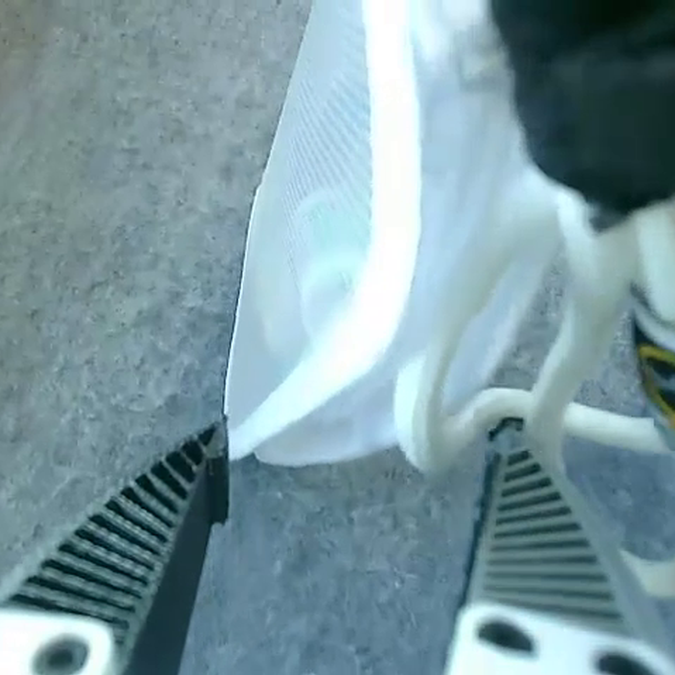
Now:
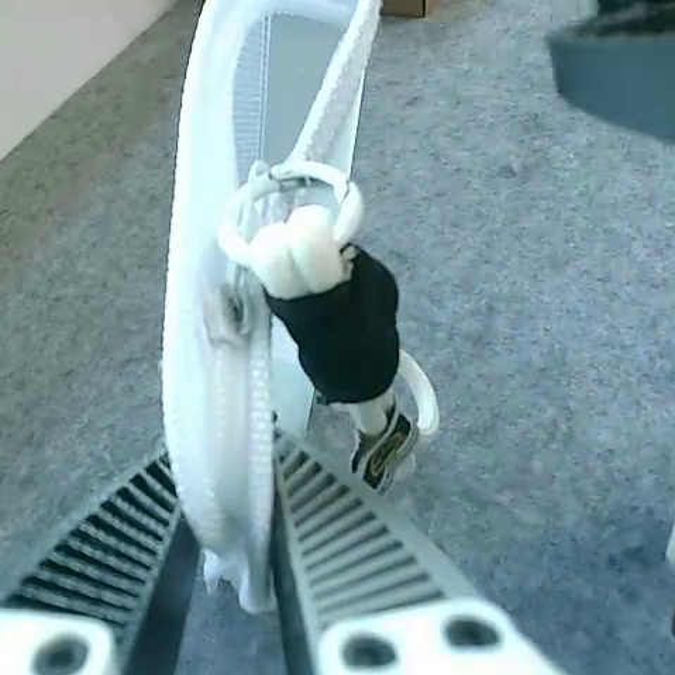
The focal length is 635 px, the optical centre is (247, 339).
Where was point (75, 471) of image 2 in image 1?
[63, 416]
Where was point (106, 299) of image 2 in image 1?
[55, 223]
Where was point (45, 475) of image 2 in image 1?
[34, 426]
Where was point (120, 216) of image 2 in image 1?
[52, 121]
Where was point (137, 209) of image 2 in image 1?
[67, 111]
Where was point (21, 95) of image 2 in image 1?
out of view
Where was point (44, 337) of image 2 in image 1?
out of view
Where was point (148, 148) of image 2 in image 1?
[62, 36]
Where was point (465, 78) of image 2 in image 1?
out of view
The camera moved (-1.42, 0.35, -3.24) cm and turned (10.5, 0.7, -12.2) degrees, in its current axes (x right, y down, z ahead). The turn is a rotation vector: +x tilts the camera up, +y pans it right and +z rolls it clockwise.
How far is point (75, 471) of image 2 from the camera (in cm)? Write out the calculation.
Match in image 1: (63, 416)
Lens distortion: small
Without the rotation = (63, 416) rotated by (-10.5, -0.7, 12.2) degrees = (23, 494)
Shift in x = 23 - 75 = -52 px
Pixels from centre = 23 - 247 = -224 px
Depth = (focal length * move right - pixels from centre * move ahead) / shift = (635 * (-1.42) - (-224) * (-3.24)) / (-52) = (-901.7 - 725.76) / (-52) = -1627.46 / (-52) = 31.3 cm
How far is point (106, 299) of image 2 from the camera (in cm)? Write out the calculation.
Match in image 1: (55, 223)
Lens distortion: small
Without the rotation = (55, 223) rotated by (-10.5, -0.7, 12.2) degrees = (67, 302)
Shift in x = 67 - 106 = -39 px
Pixels from centre = 67 - 247 = -180 px
Depth = (focal length * move right - pixels from centre * move ahead) / shift = (635 * (-1.42) - (-180) * (-3.24)) / (-39) = (-901.7 - 583.2) / (-39) = -1484.9 / (-39) = 38.1 cm
